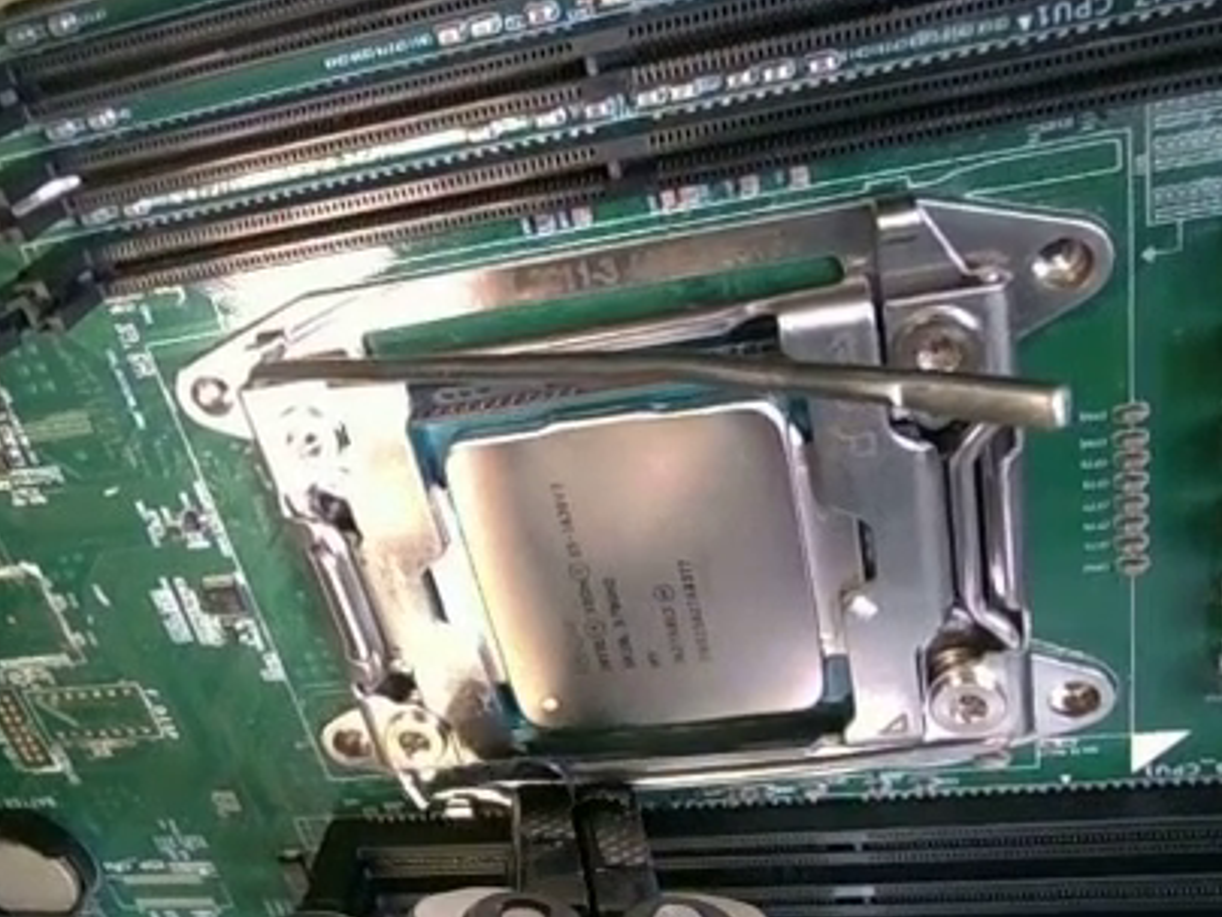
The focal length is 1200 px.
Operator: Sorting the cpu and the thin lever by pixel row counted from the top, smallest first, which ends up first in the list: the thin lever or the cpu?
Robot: the thin lever
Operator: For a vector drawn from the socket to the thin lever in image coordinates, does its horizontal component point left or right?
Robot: left
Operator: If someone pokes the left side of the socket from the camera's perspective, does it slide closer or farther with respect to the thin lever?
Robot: farther
